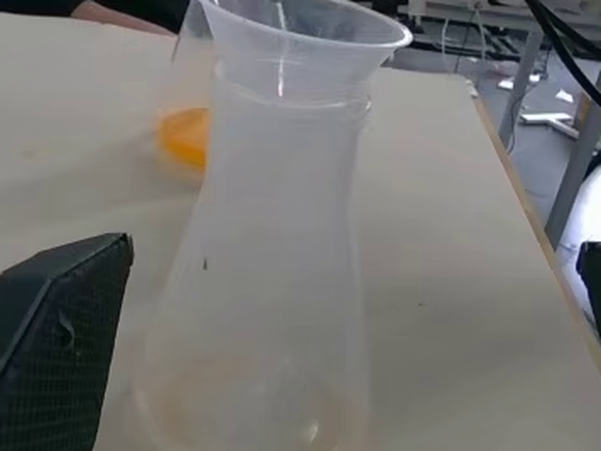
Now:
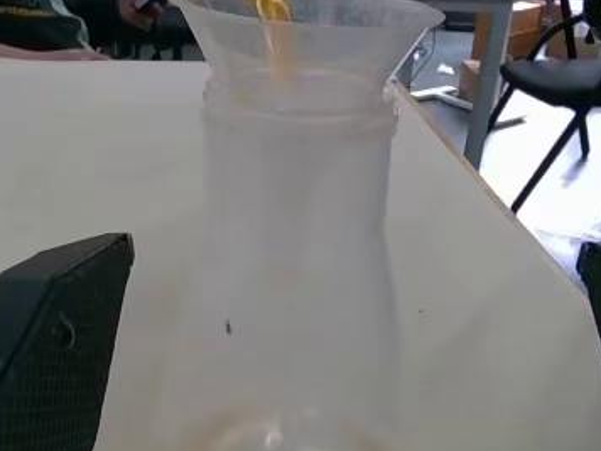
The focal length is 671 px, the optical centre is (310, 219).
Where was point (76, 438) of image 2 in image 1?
on the gripper
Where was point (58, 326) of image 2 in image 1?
on the gripper
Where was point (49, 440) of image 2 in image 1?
on the gripper
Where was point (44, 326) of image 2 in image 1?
on the gripper
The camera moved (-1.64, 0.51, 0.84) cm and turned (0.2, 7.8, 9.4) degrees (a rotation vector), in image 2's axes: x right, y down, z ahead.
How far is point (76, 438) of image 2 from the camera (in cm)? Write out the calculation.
Same point in image 1: it moves with the camera, so can't triangulate
Depth by eye: about 7.7 cm
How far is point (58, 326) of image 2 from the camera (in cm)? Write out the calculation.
Same point in image 1: it moves with the camera, so can't triangulate
Depth by eye: about 7.2 cm
